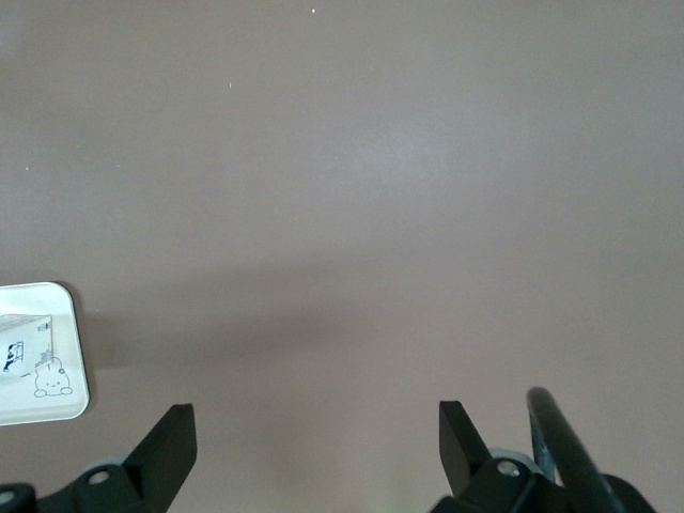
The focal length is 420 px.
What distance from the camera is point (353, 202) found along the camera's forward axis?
24.24 inches

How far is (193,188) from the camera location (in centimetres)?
61.1

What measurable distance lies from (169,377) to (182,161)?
1.100 feet

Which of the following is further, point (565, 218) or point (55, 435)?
point (55, 435)

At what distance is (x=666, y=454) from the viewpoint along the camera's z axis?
67.2 centimetres

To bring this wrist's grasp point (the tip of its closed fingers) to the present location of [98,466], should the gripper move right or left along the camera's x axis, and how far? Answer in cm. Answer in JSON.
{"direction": "left", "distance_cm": 5.4}

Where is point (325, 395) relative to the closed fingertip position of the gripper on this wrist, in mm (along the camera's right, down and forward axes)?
(-19, 159, 491)

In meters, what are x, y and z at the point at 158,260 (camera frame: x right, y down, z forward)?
(-0.282, 0.003, 0.625)

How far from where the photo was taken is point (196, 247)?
623 mm

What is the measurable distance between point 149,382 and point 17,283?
0.249 m

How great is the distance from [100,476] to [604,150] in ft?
2.320

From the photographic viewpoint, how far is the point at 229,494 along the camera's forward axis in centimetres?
67.6

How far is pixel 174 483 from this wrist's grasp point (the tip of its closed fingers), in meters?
0.056

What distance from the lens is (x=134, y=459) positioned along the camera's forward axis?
4.49 inches

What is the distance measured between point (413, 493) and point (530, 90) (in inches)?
25.85

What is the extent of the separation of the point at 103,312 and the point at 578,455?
686 millimetres

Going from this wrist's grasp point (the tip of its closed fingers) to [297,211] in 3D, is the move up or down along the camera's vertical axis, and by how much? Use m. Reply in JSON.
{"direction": "up", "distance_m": 0.130}

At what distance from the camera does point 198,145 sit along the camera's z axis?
0.604m

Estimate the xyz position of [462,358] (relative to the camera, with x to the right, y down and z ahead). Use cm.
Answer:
(18.5, 15.8, 64.8)

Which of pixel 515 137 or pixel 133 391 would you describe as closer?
pixel 515 137

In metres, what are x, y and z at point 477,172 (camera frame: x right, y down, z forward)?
(0.196, -0.127, 0.611)

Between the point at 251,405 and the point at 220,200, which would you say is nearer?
the point at 220,200

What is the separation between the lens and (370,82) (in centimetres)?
59.3

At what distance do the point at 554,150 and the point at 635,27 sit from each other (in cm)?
20.1

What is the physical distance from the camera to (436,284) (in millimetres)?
633
